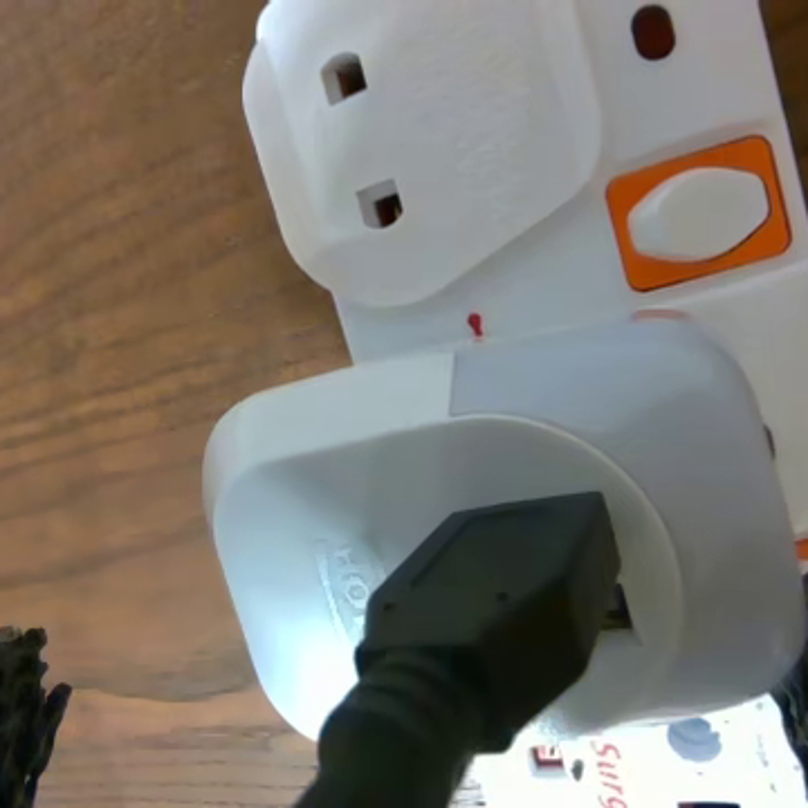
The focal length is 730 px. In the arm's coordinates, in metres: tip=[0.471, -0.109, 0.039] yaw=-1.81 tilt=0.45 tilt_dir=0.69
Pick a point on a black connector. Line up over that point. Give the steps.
Black connector: at (485, 607)
Where the gripper would land: (375, 667)
Gap right in the image ≈ 0.022 m
Gap up in the image ≈ 0.028 m
Image right, in the arm's axes = (cos(yaw), sin(yaw)) = (cos(-1.81), sin(-1.81)) = (-0.237, -0.972)
Image up, in the arm's axes = (-sin(yaw), cos(yaw)) = (0.972, -0.237)
Move = gap right * image right + gap up * image up = 0.022 * (-0.237, -0.972) + 0.028 * (0.972, -0.237) = (0.022, -0.028) m
New position = tip + move = (0.471, -0.109) + (0.022, -0.028) = (0.493, -0.137) m
Length of the move = sqrt(0.022^2 + (-0.028)^2) = 0.036 m
Lined up before moving (within 0.02 m)? 0.036 >= 0.02, so no
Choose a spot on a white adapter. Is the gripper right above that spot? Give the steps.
White adapter: at (539, 485)
Where the gripper would land: (375, 667)
Gap right in the image ≈ 0.022 m
Gap up in the image ≈ 0.030 m
Image right, in the arm's axes = (cos(yaw), sin(yaw)) = (cos(-1.81), sin(-1.81)) = (-0.237, -0.972)
Image up, in the arm's axes = (-sin(yaw), cos(yaw)) = (0.972, -0.237)
Move = gap right * image right + gap up * image up = 0.022 * (-0.237, -0.972) + 0.030 * (0.972, -0.237) = (0.024, -0.028) m
New position = tip + move = (0.471, -0.109) + (0.024, -0.028) = (0.495, -0.137) m
Length of the move = sqrt(0.024^2 + (-0.028)^2) = 0.037 m
Lined up (within 0.02 m)? 0.037 >= 0.02, so no
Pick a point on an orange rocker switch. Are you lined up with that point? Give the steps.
Orange rocker switch: at (699, 214)
Where the gripper would land: (375, 667)
Gap right in the image ≈ 0.036 m
Gap up in the image ≈ 0.058 m
Image right, in the arm's axes = (cos(yaw), sin(yaw)) = (cos(-1.81), sin(-1.81)) = (-0.237, -0.972)
Image up, in the arm's axes = (-sin(yaw), cos(yaw)) = (0.972, -0.237)
Move = gap right * image right + gap up * image up = 0.036 * (-0.237, -0.972) + 0.058 * (0.972, -0.237) = (0.048, -0.049) m
New position = tip + move = (0.471, -0.109) + (0.048, -0.049) = (0.519, -0.158) m
Length of the move = sqrt(0.048^2 + (-0.049)^2) = 0.069 m
Lined up (within 0.02 m)? 0.069 >= 0.02, so no
